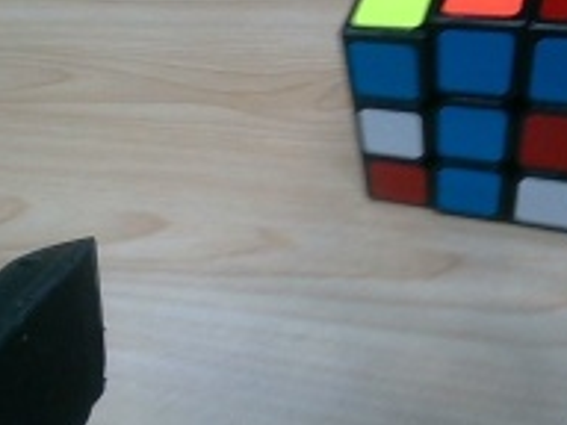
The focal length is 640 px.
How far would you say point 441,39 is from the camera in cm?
12.9

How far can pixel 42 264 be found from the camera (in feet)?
0.28

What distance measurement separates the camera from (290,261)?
0.555 feet

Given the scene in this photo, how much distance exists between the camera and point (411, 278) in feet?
0.52

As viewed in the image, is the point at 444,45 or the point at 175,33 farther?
the point at 175,33

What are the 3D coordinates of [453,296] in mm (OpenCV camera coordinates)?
(41, 20, 153)

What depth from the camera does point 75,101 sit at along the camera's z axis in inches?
9.23

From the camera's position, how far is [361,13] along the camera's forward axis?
0.14 meters

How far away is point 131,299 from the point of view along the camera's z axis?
0.17m

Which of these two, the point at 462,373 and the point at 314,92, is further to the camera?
the point at 314,92

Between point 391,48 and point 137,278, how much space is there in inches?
3.58

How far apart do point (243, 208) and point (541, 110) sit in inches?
3.36

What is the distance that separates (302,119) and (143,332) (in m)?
0.08

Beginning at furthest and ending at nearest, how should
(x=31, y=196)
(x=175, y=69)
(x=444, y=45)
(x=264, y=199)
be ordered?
(x=175, y=69) > (x=31, y=196) > (x=264, y=199) > (x=444, y=45)

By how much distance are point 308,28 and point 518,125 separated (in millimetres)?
117

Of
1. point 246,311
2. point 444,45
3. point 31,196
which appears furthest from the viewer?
point 31,196

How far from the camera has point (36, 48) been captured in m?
0.26

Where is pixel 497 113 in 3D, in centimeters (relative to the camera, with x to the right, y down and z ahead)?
(4.5, -2.1, 13.7)

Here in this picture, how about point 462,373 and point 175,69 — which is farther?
point 175,69

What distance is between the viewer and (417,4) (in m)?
0.13

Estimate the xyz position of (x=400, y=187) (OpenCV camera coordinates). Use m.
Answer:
(0.030, -0.006, 0.167)

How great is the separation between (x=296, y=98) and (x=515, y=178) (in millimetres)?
85
